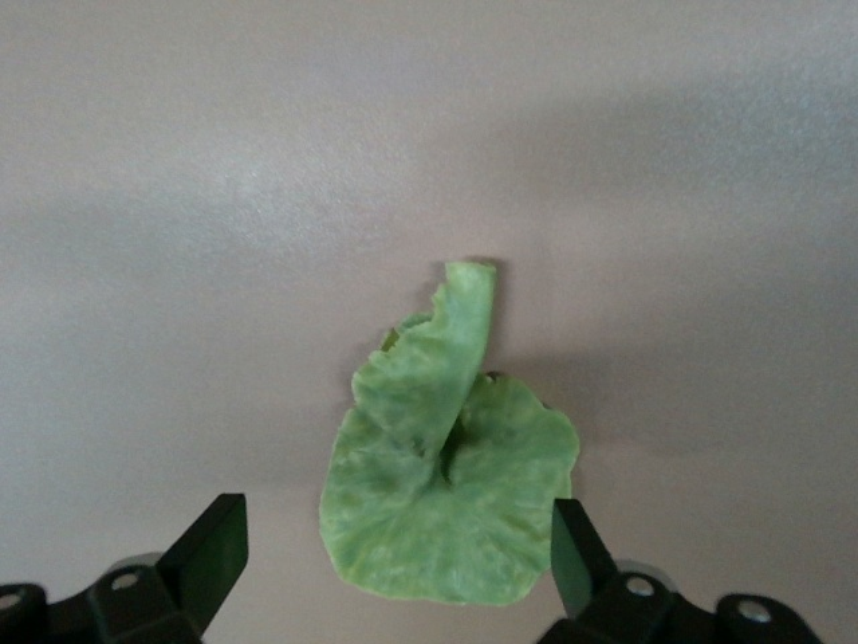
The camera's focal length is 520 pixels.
Question: What move in the plane normal to the approach direction makes the tool tip face the crinkled green lettuce leaf at (451, 462) head-on? No need to be exact.
Answer: right by 0.02 m, up by 0.00 m

Question: How far is the crinkled green lettuce leaf at (451, 462) from where the picture was taken?
(A) 0.10 m (B) 0.93 m (C) 0.21 m (D) 0.44 m
Answer: C

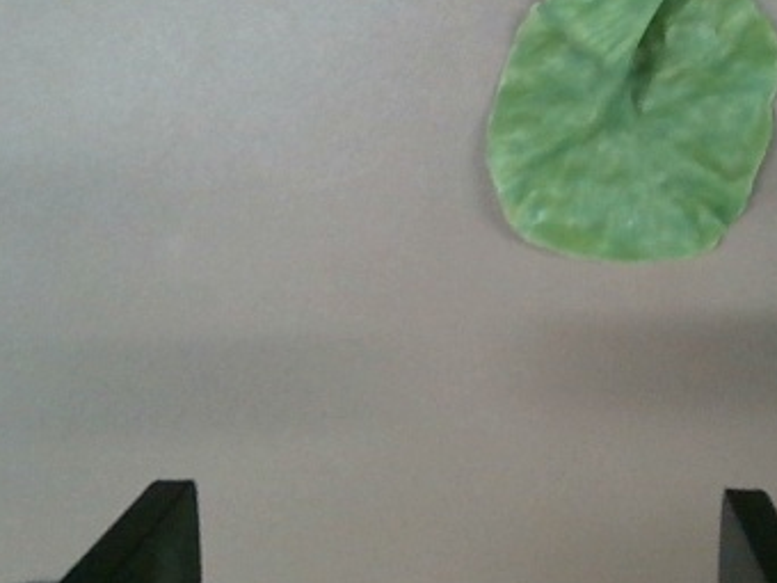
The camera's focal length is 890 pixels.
Question: What move in the plane normal to the approach direction makes the tool tip face the crinkled green lettuce leaf at (638, 85) head-on?
(A) right by 0.06 m, up by 0.09 m (B) right by 0.06 m, down by 0.09 m (C) left by 0.06 m, down by 0.09 m (D) left by 0.06 m, up by 0.09 m
Answer: A

Question: How far is the crinkled green lettuce leaf at (638, 85) from where the picture was taken?
(A) 0.68 m (B) 0.16 m (C) 1.41 m (D) 0.33 m
Answer: D

